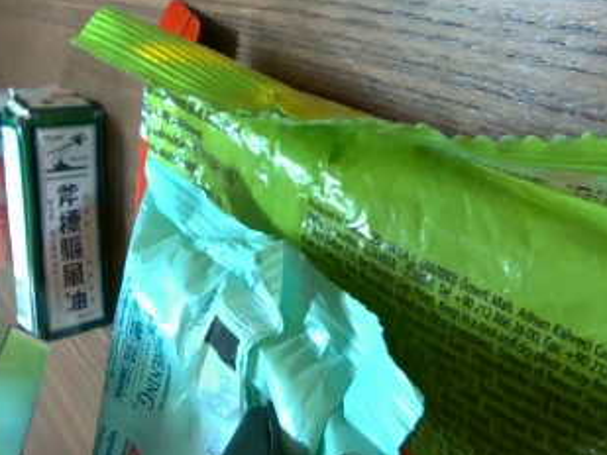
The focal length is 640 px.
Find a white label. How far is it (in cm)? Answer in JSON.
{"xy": [63, 144], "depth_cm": 24.1}
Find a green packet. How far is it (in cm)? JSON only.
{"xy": [560, 261], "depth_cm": 8.8}
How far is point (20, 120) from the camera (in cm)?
23.2
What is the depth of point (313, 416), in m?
0.081
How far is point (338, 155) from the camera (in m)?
0.110
